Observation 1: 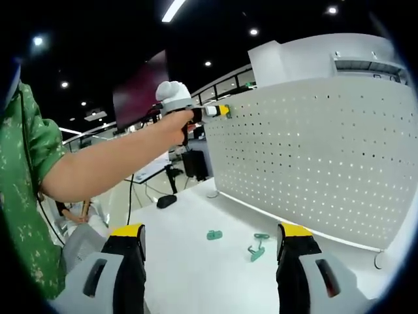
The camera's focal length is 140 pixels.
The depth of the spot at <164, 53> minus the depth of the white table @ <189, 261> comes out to 25.0 centimeters.
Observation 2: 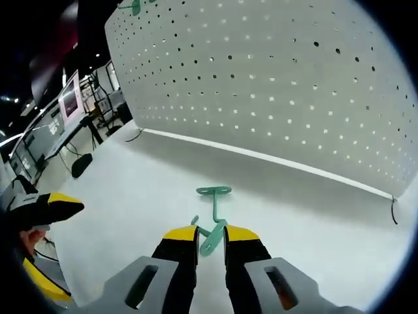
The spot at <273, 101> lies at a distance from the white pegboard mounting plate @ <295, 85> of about 3.6 centimeters.
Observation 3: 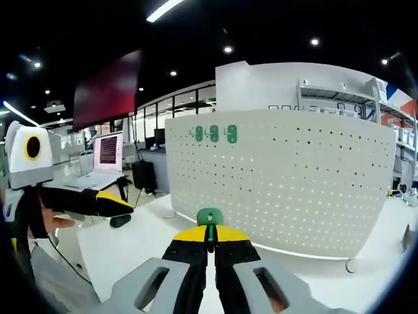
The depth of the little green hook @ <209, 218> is 12.5 centimeters.
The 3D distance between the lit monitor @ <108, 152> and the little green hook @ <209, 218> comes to 82.8 centimeters.
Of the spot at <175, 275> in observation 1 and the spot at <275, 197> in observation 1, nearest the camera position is the spot at <175, 275> in observation 1.
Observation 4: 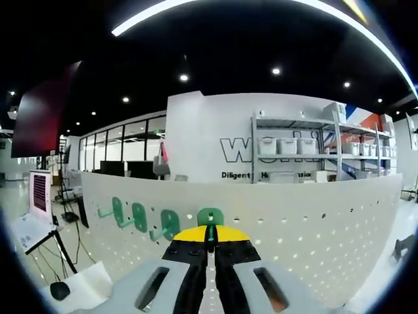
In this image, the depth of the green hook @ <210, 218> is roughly 12.5 centimeters.
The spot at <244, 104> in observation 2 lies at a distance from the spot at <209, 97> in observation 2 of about 5.2 centimeters.
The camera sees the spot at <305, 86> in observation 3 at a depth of 144.4 centimeters.
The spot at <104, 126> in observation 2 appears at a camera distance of 305.7 centimeters.
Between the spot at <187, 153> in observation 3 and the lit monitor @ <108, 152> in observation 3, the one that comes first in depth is the spot at <187, 153> in observation 3.
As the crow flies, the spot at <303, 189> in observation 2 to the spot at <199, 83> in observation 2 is 21.3 centimeters.
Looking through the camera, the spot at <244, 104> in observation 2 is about 17.0 centimeters away.
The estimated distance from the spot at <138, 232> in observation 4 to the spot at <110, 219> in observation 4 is 7.8 centimeters.
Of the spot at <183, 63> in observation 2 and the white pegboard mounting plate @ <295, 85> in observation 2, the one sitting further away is the spot at <183, 63> in observation 2.
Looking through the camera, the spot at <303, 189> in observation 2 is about 15.8 centimeters away.
